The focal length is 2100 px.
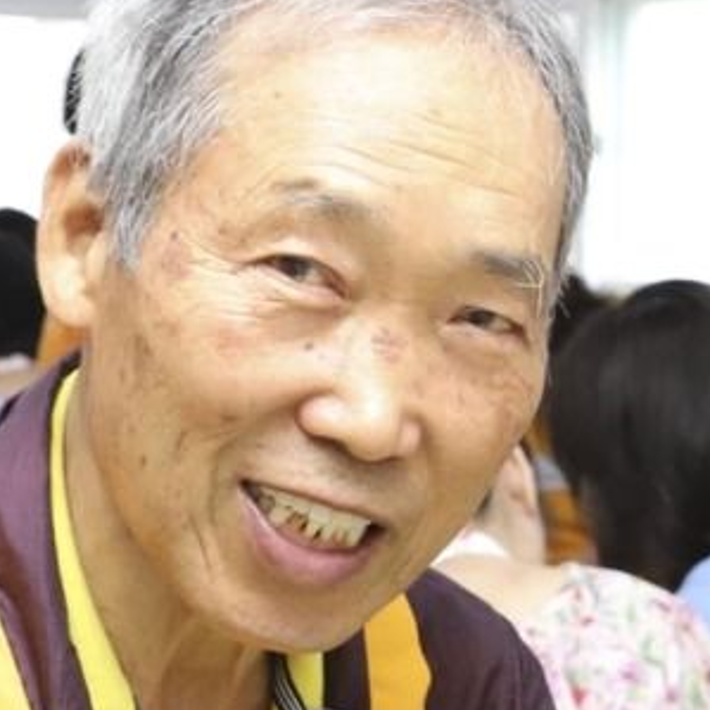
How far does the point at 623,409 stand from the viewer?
7.56 ft

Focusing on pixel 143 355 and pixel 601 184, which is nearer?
pixel 143 355

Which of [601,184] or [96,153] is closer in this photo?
[96,153]

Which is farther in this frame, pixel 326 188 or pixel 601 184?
pixel 601 184

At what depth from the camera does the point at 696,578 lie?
2.26 meters

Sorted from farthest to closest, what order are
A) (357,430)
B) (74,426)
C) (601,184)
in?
(601,184) → (74,426) → (357,430)

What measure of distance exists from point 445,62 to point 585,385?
1450mm

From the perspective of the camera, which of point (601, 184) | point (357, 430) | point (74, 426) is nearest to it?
point (357, 430)

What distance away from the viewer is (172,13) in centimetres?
93

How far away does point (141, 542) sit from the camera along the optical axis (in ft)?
3.17

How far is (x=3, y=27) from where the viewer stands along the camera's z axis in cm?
773

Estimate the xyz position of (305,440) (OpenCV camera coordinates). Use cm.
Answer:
(-2, 4, 88)

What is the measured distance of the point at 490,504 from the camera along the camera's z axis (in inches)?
98.1

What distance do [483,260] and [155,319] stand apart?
14 centimetres

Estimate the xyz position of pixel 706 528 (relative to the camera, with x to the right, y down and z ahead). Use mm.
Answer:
(379, 188, 2304)

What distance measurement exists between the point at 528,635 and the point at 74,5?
615cm

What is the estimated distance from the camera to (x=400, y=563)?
0.93 meters

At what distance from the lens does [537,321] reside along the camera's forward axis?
3.06ft

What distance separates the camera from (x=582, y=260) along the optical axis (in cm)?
715

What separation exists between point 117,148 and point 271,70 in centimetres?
9

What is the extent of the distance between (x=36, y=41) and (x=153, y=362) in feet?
23.4

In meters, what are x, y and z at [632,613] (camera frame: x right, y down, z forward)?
(0.26, 0.25, 2.03)

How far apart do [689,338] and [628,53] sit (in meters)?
4.99
